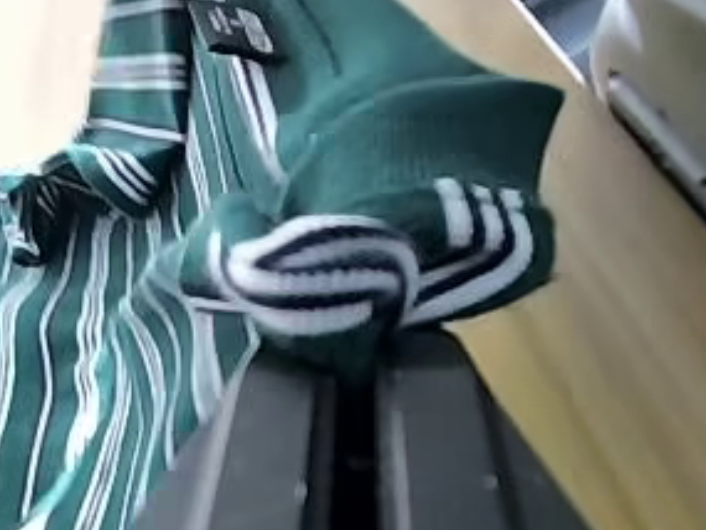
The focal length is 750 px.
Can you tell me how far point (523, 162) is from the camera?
0.334ft

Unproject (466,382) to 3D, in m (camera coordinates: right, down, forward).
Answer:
(0.011, 0.011, 0.073)

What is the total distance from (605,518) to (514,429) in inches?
3.32

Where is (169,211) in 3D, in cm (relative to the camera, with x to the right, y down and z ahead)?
(-6.2, -1.8, 25.3)

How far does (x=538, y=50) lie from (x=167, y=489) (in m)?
0.188

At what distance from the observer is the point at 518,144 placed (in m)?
0.102

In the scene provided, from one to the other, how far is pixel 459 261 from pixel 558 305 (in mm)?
96

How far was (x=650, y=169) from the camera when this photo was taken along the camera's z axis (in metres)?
0.179

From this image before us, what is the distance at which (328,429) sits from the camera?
6.9cm

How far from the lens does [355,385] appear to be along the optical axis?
76 mm

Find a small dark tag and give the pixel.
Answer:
[239, 30]

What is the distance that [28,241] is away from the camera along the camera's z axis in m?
0.263

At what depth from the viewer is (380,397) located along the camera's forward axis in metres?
0.072

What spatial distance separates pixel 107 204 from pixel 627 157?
0.573 ft

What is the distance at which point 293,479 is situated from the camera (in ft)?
0.211
